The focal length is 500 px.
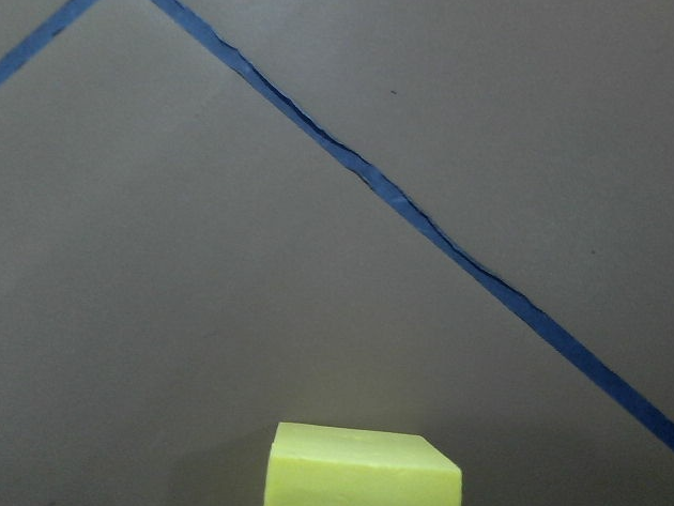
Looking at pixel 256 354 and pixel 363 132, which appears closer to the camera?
pixel 256 354

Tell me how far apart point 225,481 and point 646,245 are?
217 mm

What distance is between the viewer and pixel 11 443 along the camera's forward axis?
0.20m

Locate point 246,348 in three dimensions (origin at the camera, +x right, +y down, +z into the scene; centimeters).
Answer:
(-3.9, 4.1, 21.5)

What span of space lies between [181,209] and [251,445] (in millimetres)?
107

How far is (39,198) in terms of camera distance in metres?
0.22

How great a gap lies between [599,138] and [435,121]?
3.16 inches

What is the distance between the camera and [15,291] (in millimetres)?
215

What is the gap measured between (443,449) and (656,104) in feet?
0.65

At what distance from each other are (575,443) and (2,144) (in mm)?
288

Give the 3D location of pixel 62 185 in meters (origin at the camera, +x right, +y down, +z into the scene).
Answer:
(-0.123, -0.030, 0.224)

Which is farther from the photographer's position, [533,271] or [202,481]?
[533,271]

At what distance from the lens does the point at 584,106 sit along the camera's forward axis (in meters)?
0.24

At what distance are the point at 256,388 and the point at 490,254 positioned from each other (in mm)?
121

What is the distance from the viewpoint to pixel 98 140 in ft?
0.75

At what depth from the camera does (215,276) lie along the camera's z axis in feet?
0.72

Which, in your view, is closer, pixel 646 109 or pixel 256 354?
pixel 256 354

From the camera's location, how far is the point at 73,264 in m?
0.22

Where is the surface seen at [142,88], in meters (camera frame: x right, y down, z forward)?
(-0.091, -0.077, 0.234)

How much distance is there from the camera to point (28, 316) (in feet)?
0.70

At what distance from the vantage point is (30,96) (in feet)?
0.76
